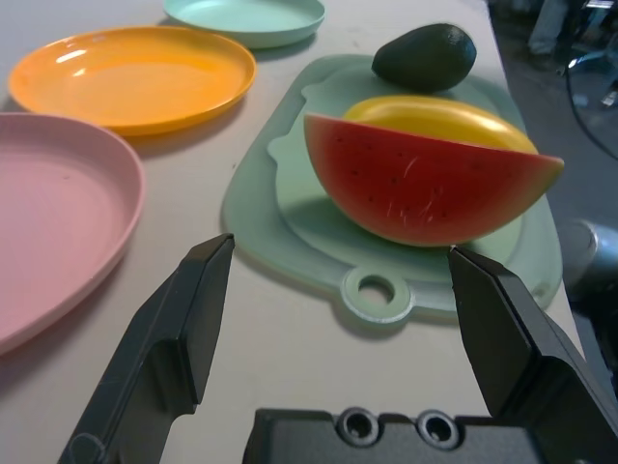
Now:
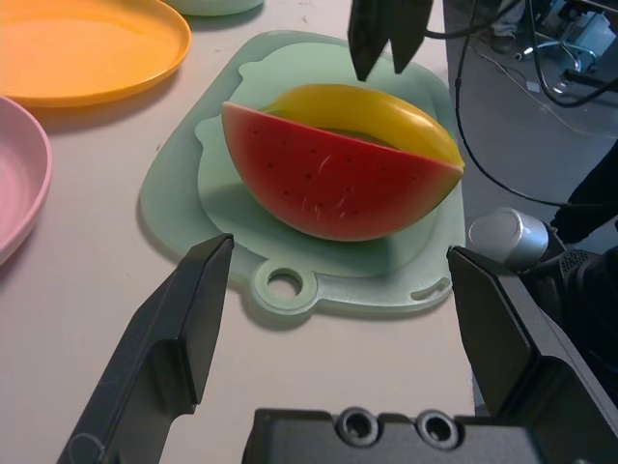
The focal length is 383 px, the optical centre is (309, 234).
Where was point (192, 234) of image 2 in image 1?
[278, 247]
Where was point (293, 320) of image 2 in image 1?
[388, 328]
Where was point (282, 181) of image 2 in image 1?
[367, 187]
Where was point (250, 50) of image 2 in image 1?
[309, 75]
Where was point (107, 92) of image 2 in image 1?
[186, 118]
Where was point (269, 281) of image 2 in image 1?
[360, 289]
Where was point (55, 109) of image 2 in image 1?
[138, 138]
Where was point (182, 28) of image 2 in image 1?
[246, 60]
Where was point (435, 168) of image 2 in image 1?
[532, 163]
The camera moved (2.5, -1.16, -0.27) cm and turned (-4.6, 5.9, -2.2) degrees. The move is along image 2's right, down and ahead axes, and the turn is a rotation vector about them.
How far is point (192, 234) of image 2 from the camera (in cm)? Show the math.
Same point in image 1: (278, 247)
Lens distortion: small
Without the rotation = (278, 247) rotated by (4.6, -5.9, 2.2) degrees = (238, 214)
Shift in x = 238 - 192 = 46 px
Pixels from centre = 238 - 309 = -71 px
Depth = (focal length × move right - pixels from centre × move ahead) / shift = (383 × 2.5 - (-71) × (-0.27)) / 46 = (957.5 - 19.17) / 46 = 938.33 / 46 = 20.4 cm
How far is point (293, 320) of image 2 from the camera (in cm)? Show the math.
Same point in image 1: (388, 328)
Lens distortion: small
Without the rotation = (388, 328) rotated by (4.6, -5.9, 2.2) degrees = (344, 297)
Shift in x = 344 - 293 = 51 px
Pixels from centre = 344 - 309 = 35 px
Depth = (focal length × move right - pixels from centre × move ahead) / shift = (383 × 2.5 - 35 × (-0.27)) / 51 = (957.5 - (-9.45)) / 51 = 966.95 / 51 = 19.0 cm
